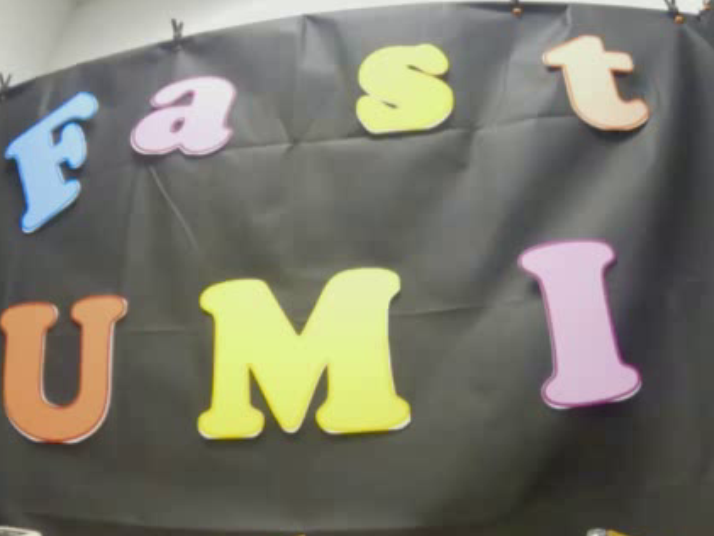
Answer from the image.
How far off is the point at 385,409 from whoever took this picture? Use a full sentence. The camera is separated from the point at 385,409 by 828 millimeters.
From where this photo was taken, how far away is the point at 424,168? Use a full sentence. Along the camera's viewing axis, the point at 424,168 is 999 millimeters out.
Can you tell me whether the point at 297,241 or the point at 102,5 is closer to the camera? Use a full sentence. Looking at the point at 297,241 and the point at 102,5, the camera sits closer to the point at 297,241.
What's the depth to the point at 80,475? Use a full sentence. From where the picture was taken, the point at 80,475 is about 849 millimeters away.
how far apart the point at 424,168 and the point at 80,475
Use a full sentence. The estimated distance from the point at 80,475 to the point at 424,168 is 910 millimeters.
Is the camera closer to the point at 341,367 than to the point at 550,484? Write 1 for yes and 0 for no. 0
